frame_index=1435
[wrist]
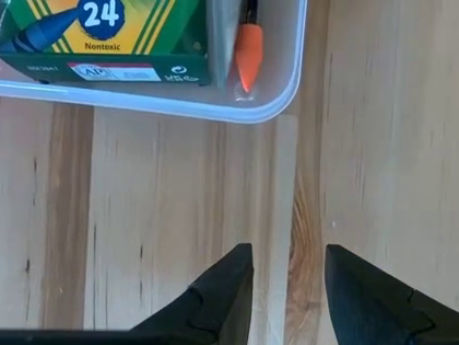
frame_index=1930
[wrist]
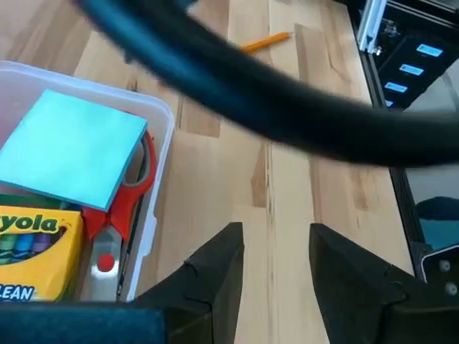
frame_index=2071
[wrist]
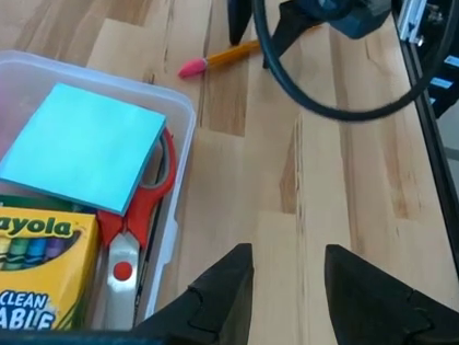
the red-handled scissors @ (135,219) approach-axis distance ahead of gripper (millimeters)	94
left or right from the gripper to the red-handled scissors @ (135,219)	left
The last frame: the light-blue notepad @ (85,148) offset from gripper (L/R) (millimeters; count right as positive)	-117
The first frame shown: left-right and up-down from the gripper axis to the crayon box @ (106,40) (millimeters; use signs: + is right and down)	(-62, -65)
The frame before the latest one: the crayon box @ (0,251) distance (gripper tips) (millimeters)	152
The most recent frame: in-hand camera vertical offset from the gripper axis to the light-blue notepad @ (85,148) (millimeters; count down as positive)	-12
